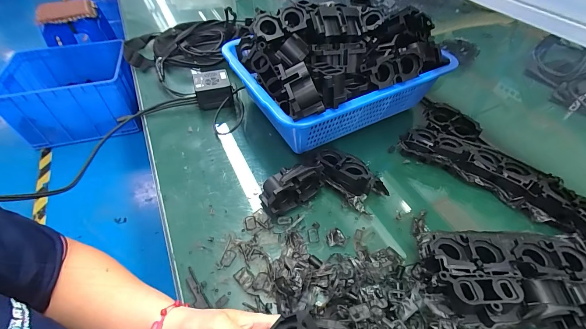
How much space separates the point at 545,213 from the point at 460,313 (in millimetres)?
247

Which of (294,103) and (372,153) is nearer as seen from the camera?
(294,103)

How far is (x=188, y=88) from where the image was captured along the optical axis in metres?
0.713

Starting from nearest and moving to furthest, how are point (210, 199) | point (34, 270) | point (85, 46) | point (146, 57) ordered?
point (34, 270) < point (210, 199) < point (146, 57) < point (85, 46)

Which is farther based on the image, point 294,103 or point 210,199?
point 210,199

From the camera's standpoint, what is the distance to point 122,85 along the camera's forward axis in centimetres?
169.8

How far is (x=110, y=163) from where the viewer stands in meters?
1.725

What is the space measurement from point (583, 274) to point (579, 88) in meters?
0.599

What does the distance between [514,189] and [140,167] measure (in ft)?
5.737

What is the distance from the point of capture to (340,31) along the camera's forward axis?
1.649ft

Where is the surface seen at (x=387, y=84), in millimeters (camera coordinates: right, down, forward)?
(159, -135, 486)

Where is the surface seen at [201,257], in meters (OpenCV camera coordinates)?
(-0.131, 0.133, 0.414)

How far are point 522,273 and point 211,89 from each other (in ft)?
1.992

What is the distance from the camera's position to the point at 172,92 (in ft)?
2.244

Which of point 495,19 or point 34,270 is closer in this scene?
point 34,270

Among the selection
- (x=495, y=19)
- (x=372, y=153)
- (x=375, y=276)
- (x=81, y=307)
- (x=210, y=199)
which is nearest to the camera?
(x=81, y=307)

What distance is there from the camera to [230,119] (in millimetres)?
668

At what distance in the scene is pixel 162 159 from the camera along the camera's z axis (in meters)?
0.548

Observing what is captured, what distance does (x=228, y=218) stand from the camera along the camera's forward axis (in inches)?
18.02

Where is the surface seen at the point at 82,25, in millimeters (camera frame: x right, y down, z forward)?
(-1375, -908, 1891)

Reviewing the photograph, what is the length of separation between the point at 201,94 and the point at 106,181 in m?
1.299

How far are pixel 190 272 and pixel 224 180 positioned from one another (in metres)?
0.163

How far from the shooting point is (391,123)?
625 millimetres
